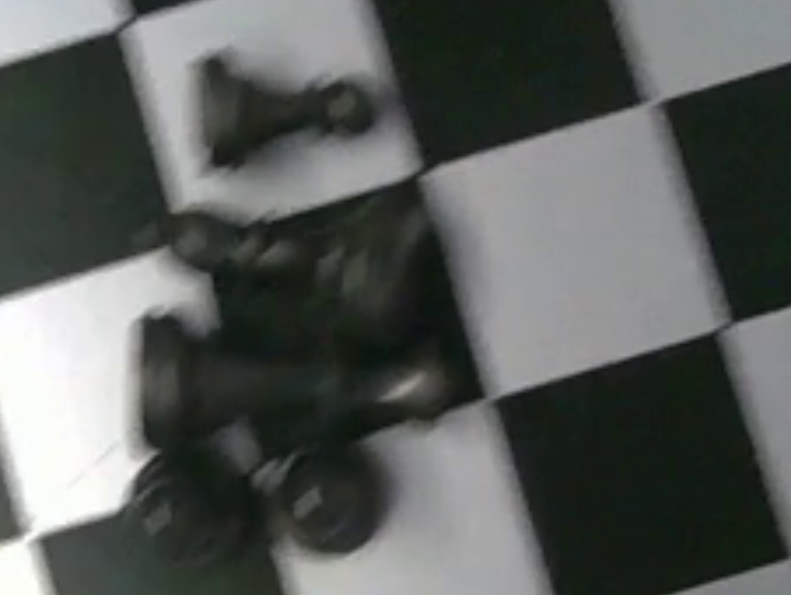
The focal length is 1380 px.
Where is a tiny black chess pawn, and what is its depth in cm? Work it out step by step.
Location: (243, 110)
Edge pixels: (201, 112), (376, 112)
Size in pixels = 376 − 201 = 175 px
Real size ≈ 2.3 cm
Depth = focal length × real size ÷ size in pixels = 1380 × 2.3 ÷ 175 = 18.1 cm
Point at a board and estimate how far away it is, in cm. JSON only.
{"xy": [740, 593], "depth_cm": 17.9}
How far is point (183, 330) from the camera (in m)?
0.170
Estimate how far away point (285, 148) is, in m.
0.184
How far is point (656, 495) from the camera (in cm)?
18.0
